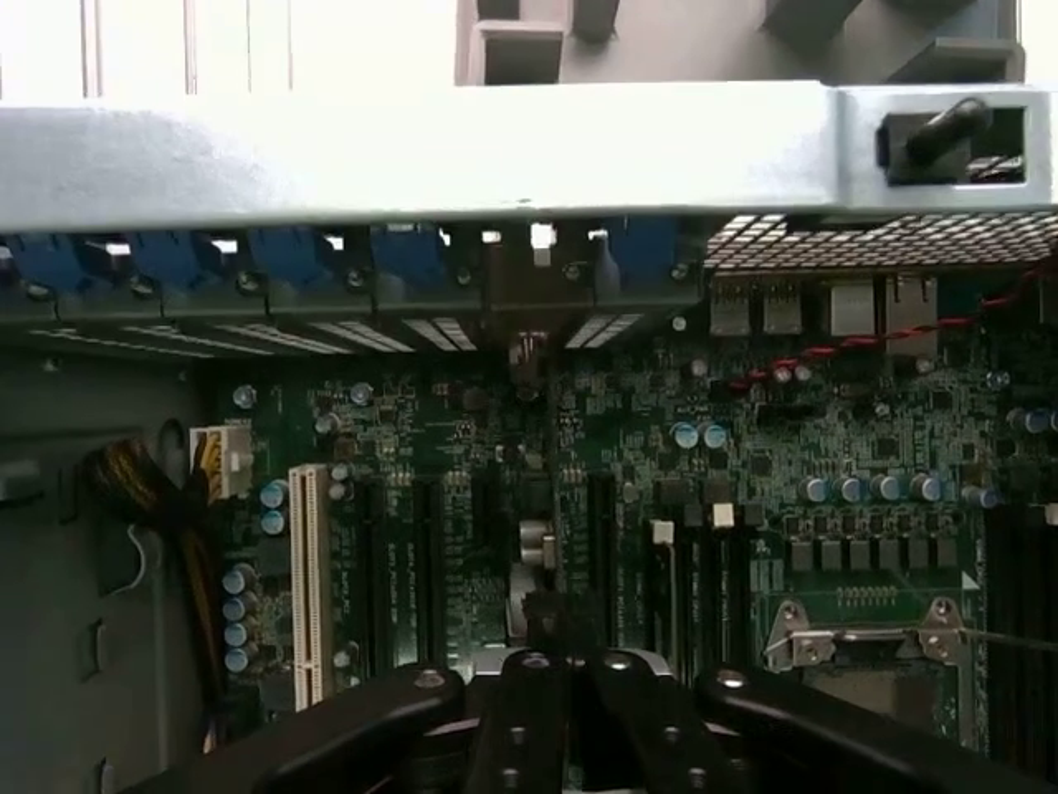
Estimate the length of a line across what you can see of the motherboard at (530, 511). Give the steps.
Physical span ≈ 27.4 cm
Endpoints: (224, 505), (984, 522)
Span in the image = sqrt((984 - 224)^2 + (522 - 505)^2) = 760 px
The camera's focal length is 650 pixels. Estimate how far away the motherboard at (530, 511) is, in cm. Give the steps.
Depth = focal length * physical span / span in the image = 650 * 27.4 / 760 = 23.4 cm
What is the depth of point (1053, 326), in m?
0.212
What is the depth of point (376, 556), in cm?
23.1
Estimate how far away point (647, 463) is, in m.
0.233
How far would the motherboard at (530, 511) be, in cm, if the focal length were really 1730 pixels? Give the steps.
Depth = focal length * physical span / span in the image = 1730 * 27.4 / 760 = 62.4 cm
